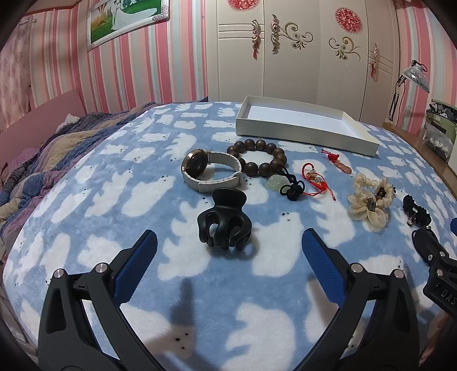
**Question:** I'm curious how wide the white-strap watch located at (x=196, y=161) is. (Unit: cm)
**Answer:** About 7.8 cm.

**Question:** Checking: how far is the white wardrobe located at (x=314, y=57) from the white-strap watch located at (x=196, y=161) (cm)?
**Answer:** About 123.7 cm.

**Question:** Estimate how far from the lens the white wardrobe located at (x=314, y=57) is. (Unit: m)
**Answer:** About 0.878 m.

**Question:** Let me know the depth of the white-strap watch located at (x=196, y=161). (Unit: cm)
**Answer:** About 22.7 cm.

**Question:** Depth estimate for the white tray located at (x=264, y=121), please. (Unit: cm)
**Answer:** About 31.8 cm.

